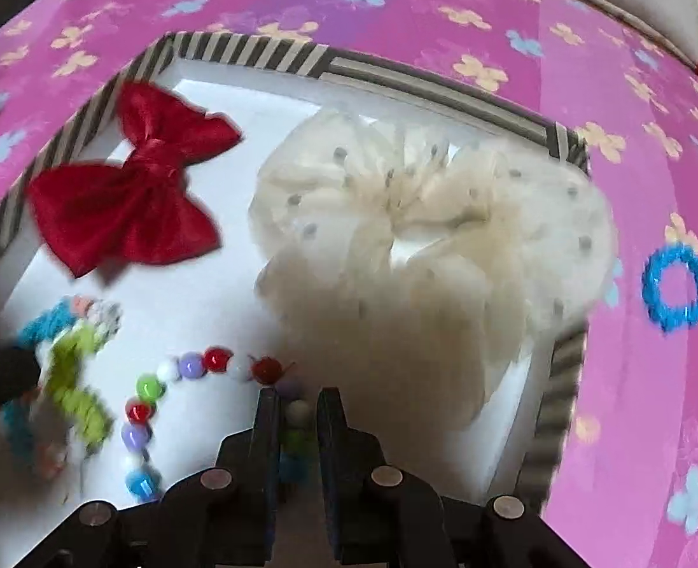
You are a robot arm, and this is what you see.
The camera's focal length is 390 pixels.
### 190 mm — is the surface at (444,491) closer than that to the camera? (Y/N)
Y

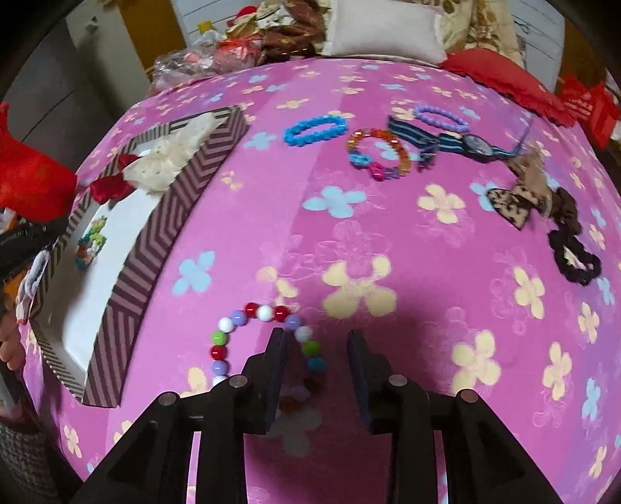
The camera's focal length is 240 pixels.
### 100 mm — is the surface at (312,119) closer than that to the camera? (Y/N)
N

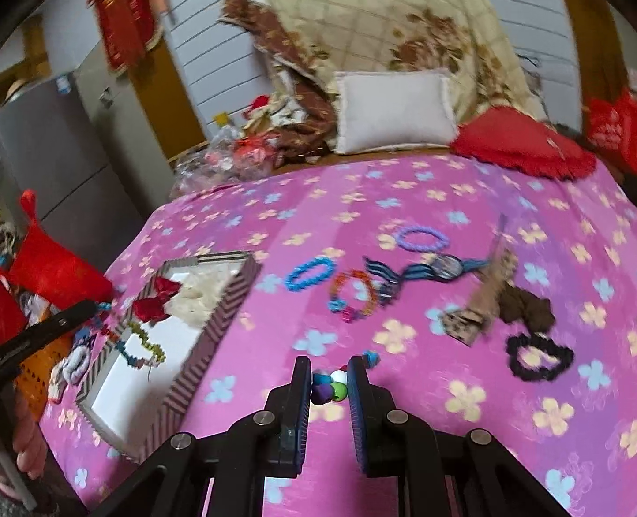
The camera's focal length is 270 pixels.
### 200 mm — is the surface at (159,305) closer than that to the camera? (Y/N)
N

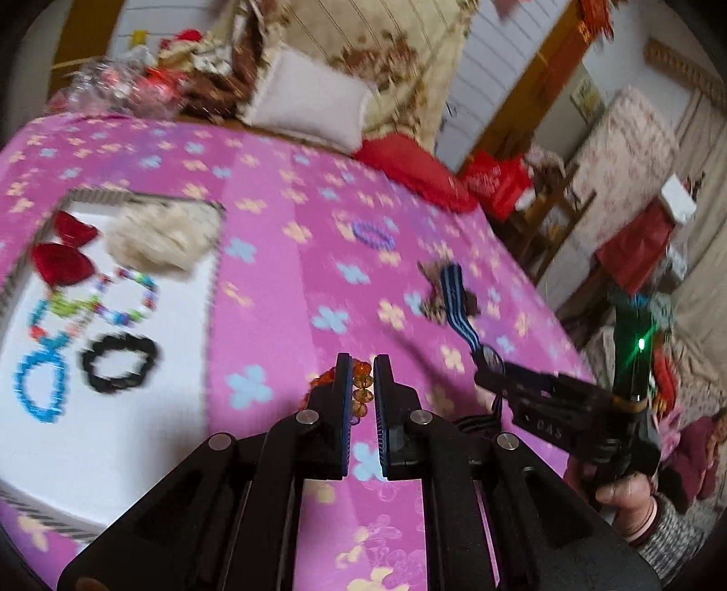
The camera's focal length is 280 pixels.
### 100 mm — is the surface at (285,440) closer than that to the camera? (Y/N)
Y

